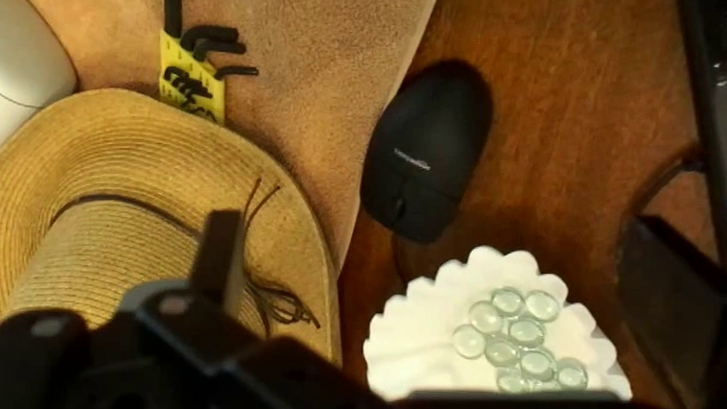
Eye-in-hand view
Question: What depth would a depth sensor at the camera report for the bowl at (x=413, y=335)?
Answer: Close to 16.8 inches.

Question: What depth would a depth sensor at the camera report for the hat at (x=108, y=253)?
Answer: Close to 16.0 inches.

Question: What depth would a depth sensor at the camera report for point (x=93, y=12)?
Answer: Close to 19.1 inches.

Question: What depth would a depth sensor at the camera report for point (x=409, y=78)?
Answer: Close to 15.8 inches.

Question: What depth would a depth sensor at the camera report for the table at (x=567, y=54)?
Answer: Close to 14.2 inches.

